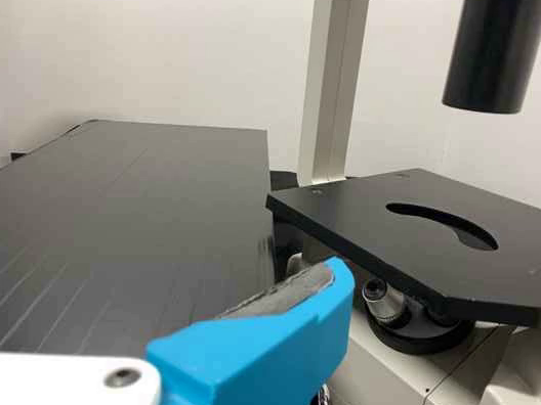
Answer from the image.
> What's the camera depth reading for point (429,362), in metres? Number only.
0.301
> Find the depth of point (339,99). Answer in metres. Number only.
0.412
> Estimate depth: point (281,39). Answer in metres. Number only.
0.948
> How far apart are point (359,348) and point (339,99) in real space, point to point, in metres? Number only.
0.214
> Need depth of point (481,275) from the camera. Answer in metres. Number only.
0.244
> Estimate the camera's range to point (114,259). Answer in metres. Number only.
0.301
